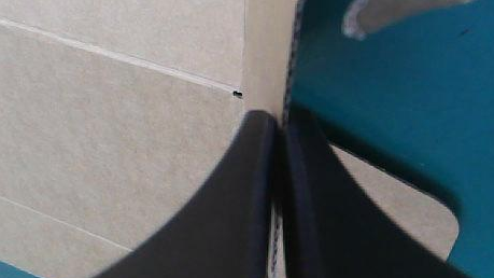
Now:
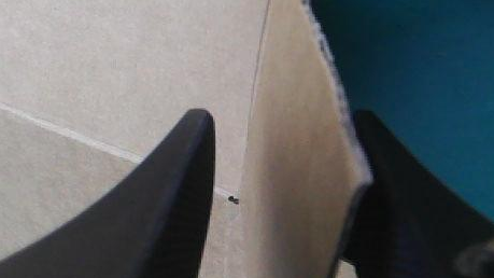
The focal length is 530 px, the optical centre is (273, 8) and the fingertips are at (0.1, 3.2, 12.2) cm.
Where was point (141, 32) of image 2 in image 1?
out of view
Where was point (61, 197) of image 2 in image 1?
[88, 117]
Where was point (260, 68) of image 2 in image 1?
out of view
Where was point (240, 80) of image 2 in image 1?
out of view
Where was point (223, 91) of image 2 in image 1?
out of view
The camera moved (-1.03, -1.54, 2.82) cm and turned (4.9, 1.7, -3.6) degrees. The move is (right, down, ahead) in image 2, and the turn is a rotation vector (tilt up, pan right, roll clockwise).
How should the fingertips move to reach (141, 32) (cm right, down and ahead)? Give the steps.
In image 1: out of view, so can't triangulate
Depth by eye ≈ 18.0 cm
Right of the camera = (x - centre x) * depth / focal length = (141 - 273) * 18.0 / 530 = -4.5 cm
Down from the camera = (y - centre y) * depth / focal length = (32 - 8) * 18.0 / 530 = 0.8 cm
Offset = (right, down, depth) - fingertips = (-4.5, 0.8, 18.0) - (0.1, 3.2, 12.2) = (-4.6, -2.4, 5.8) cm
Is that point where the fingertips would close? no
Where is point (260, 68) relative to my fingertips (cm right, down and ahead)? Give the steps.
In image 1: out of view, so can't triangulate
Depth by eye ≈ 17.0 cm
Right of the camera = (x - centre x) * depth / focal length = (260 - 273) * 17.0 / 530 = -0.4 cm
Down from the camera = (y - centre y) * depth / focal length = (68 - 8) * 17.0 / 530 = 1.9 cm
Offset = (right, down, depth) - fingertips = (-0.4, 1.9, 17.0) - (0.1, 3.2, 12.2) = (-0.5, -1.3, 4.8) cm
Is that point where the fingertips would close? no
